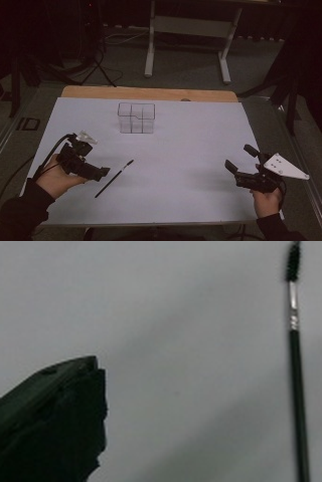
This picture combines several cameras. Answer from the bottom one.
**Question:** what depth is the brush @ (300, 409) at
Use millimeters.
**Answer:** 207 millimeters

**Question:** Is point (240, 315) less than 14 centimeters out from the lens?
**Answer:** nope

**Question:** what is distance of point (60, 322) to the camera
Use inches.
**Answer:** 9.5 inches

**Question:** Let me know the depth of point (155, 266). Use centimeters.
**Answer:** 24.3 centimeters

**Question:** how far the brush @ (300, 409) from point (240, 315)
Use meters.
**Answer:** 0.062 meters

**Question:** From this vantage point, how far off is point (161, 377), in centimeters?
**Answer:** 22.5 centimeters

